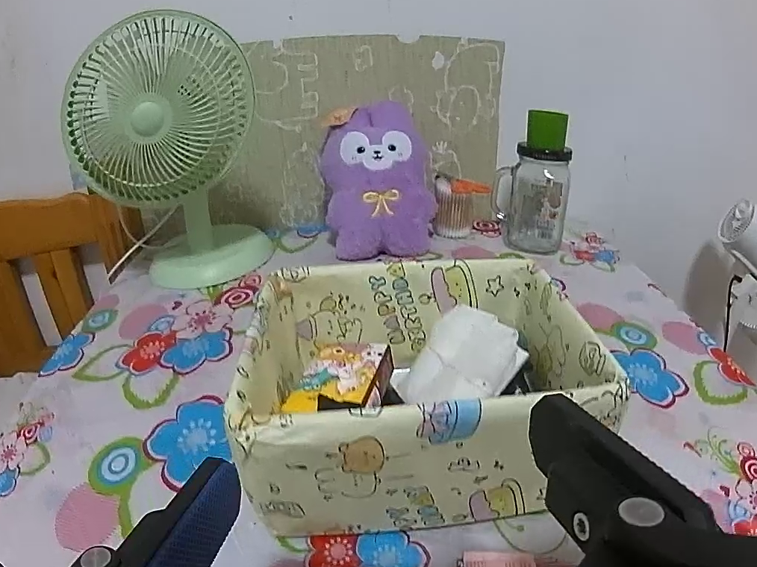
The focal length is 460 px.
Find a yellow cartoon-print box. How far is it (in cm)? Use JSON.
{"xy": [454, 461], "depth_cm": 21.2}
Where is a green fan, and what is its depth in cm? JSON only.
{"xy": [160, 97], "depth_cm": 34.1}
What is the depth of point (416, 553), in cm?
23.5
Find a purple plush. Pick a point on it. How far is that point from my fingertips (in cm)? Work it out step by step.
Where the fingertips would meet: at (426, 450), depth ~ 13.1 cm
Purple plush: at (375, 158), depth ~ 53.7 cm
Ahead = object depth - fingertip depth = 53.7 - 13.1 = 40.6 cm
Right of the fingertips ~ -6.4 cm
Down from the fingertips ~ -24.8 cm
Straight-line distance = sqrt(ahead**2 + right**2 + down**2) = sqrt(40.6**2 + (-6.4)**2 + (-24.8)**2) = 48.0 cm
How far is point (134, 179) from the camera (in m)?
0.381
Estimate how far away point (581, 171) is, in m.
0.686
